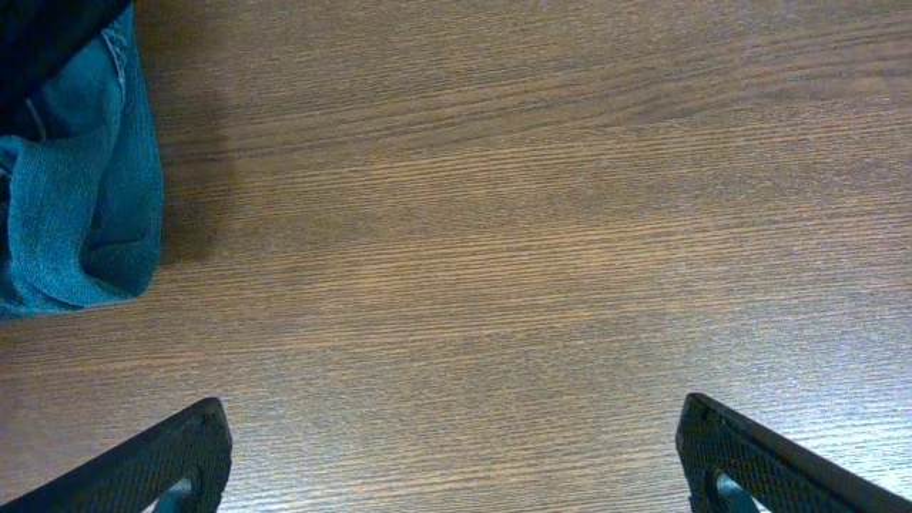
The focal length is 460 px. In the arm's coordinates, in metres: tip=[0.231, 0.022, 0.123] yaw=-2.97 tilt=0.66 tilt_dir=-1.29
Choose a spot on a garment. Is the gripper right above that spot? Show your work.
Garment: at (80, 168)
Going straight down, the gripper lands at: (477, 380)
Gap right in the picture ≈ -0.172 m
Gap up in the picture ≈ 0.090 m
Picture right, in the arm's axes = (cos(yaw), sin(yaw)) = (cos(-2.97), sin(-2.97)) = (-0.985, -0.171)
Picture up, in the arm's axes = (-sin(yaw), cos(yaw)) = (0.171, -0.985)
Move = gap right × picture right + gap up × picture up = -0.172 × (-0.985, -0.171) + 0.090 × (0.171, -0.985) = (0.185, -0.059) m
Goal = tip + move = (0.231, 0.022) + (0.185, -0.059) = (0.416, -0.037) m
Length of the move = √(0.185² + (-0.059)²) = 0.194 m
Lined up (within 0.02 m)? 0.194 ≥ 0.02, so no
